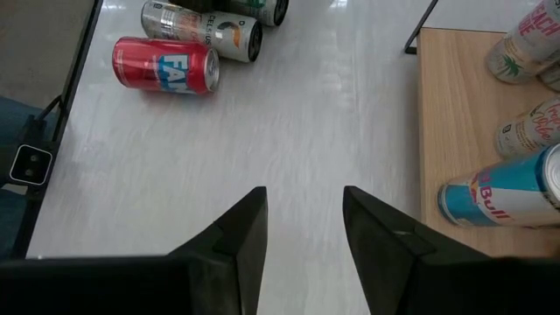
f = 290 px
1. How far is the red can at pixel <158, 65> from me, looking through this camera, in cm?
about 34 cm
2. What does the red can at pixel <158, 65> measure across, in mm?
about 60 mm
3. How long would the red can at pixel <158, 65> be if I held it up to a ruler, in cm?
about 13 cm
